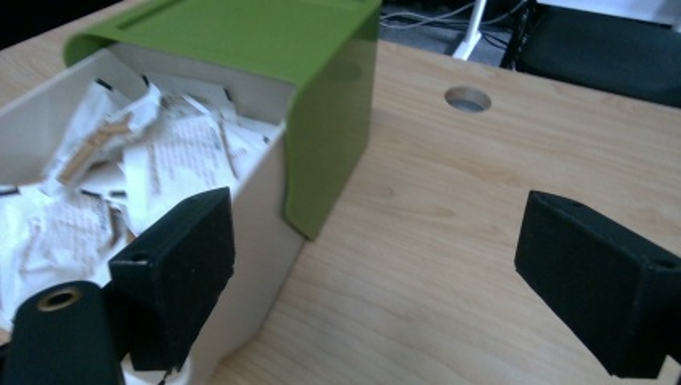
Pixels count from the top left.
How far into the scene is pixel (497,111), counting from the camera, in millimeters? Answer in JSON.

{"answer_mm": 363}

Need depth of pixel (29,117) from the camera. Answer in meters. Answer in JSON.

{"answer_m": 0.175}

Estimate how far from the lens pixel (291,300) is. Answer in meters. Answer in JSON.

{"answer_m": 0.224}

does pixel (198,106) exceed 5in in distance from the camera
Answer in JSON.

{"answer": true}

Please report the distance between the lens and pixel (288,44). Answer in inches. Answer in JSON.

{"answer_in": 7.6}

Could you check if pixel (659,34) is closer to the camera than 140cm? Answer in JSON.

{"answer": true}

